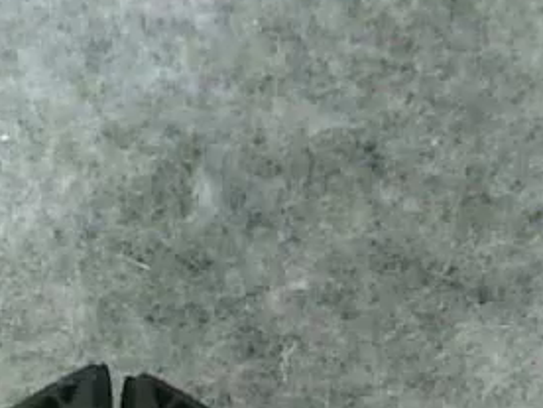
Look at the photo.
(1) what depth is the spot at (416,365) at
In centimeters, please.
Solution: 15.1
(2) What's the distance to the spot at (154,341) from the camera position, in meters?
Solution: 0.143
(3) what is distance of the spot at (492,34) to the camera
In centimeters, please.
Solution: 15.3
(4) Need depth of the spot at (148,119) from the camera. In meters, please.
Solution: 0.143
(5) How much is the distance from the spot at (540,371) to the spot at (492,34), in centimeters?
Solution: 5.6
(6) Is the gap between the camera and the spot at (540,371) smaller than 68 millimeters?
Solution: No.
